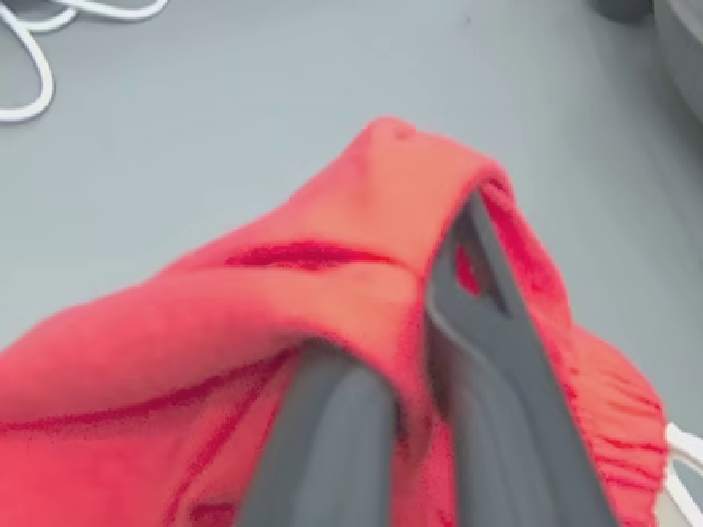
<question>How far from the spot at pixel (551, 51) is the spot at pixel (153, 59) (centimeters)? Just the number.</question>
<answer>31.0</answer>
<question>Camera distance of the spot at pixel (548, 94) (centimeters)? Just the number.</question>
<answer>58.5</answer>
<question>At what distance from the camera does the spot at pixel (537, 3) appear (centimeters)? Just the number.</question>
<answer>63.1</answer>
<question>Depth reading at the spot at pixel (111, 50) (centimeters)? Just the number.</question>
<answer>56.8</answer>
<question>Give the 3D distance separating the spot at pixel (702, 138) and the spot at pixel (537, 3). Give it in centimeters. Just the number.</question>
<answer>18.0</answer>
<question>Find the depth of the spot at pixel (153, 59). Give it in centimeters. Just the number.</question>
<answer>56.7</answer>
<question>At what distance from the camera does the spot at pixel (557, 129) appear (centimeters)? Just the number.</question>
<answer>56.9</answer>
<question>Work out how far the spot at pixel (111, 50) is from the spot at pixel (548, 94). Give it in centimeters. Just the number.</question>
<answer>32.9</answer>
